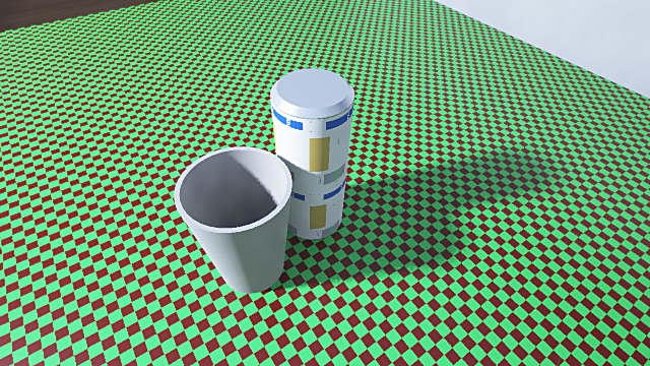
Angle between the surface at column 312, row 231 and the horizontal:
90 deg
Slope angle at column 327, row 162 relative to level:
90 deg
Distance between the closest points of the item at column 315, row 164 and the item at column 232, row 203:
6 millimetres
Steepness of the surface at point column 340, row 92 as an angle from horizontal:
1 deg
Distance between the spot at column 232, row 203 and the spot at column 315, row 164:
76 millimetres
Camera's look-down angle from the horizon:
47 deg
